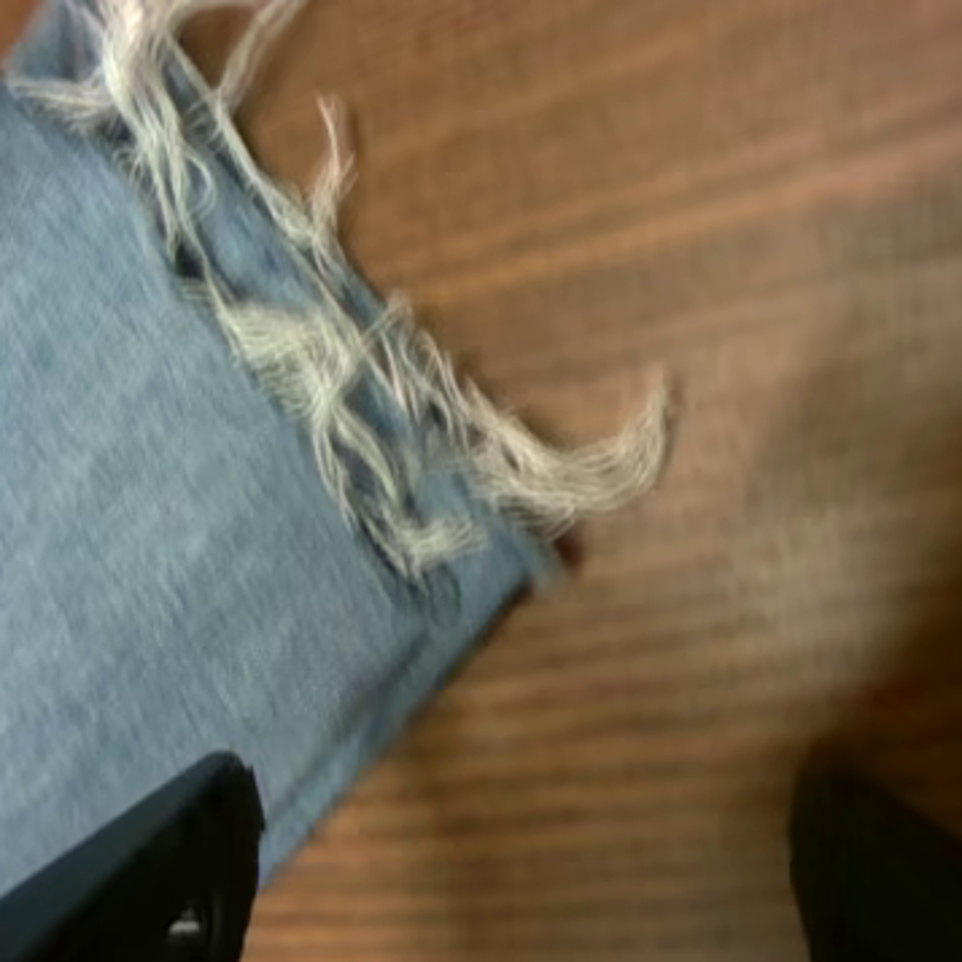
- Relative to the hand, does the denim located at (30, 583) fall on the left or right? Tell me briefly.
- Going by the photo, left.
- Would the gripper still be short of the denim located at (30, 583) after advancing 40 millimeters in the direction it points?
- yes
